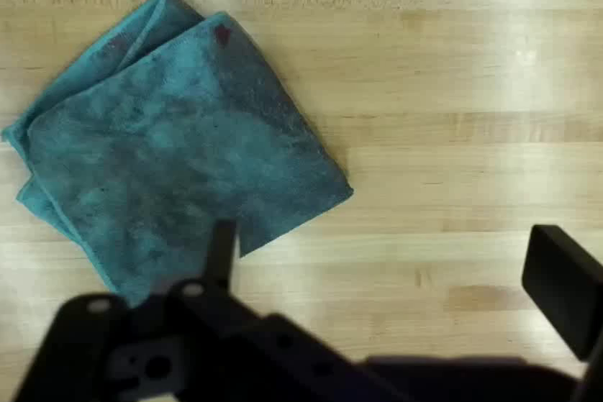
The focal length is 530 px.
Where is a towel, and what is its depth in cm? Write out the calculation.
Location: (164, 142)
Opposite edges: (57, 229), (277, 78)
Span in pixels = sqrt((277 - 57)^2 + (229 - 78)^2) = 267 px
True span ≈ 21.1 cm
Depth = focal length * true span / span in pixels = 530 * 21.1 / 267 = 41.9 cm
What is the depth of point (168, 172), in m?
0.414
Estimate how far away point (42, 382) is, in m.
0.084
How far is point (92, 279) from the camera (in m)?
0.464
